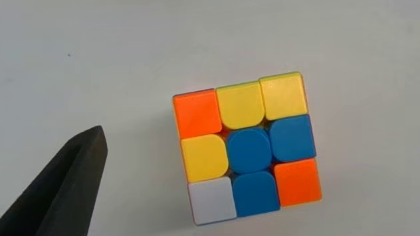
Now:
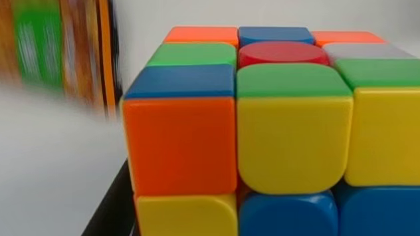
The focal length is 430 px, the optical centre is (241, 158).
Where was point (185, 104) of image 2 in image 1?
moved
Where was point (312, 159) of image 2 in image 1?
moved
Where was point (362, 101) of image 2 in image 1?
moved
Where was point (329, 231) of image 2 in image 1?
on the gripper
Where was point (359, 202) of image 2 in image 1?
on the gripper
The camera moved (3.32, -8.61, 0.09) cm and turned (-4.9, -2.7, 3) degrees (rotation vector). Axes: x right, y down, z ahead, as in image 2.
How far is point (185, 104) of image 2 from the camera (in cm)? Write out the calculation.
Same point in image 1: it moved, so can't triangulate
Depth by eye ≈ 7.0 cm
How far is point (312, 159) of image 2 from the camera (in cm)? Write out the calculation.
Same point in image 1: it moved, so can't triangulate
Depth by eye ≈ 7.6 cm
